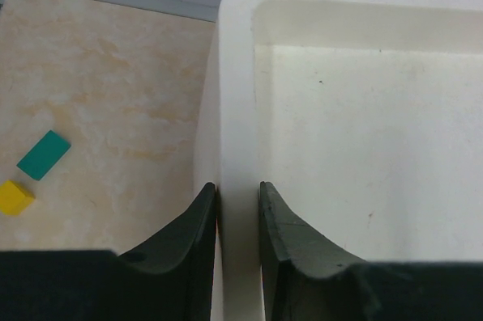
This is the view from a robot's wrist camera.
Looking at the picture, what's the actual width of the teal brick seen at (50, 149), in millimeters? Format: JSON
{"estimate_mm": 27}
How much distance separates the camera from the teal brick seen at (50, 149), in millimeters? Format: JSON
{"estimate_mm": 371}
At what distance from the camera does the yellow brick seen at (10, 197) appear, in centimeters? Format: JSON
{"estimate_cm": 34.0}
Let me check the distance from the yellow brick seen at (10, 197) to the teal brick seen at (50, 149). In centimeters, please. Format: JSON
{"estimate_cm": 6.1}
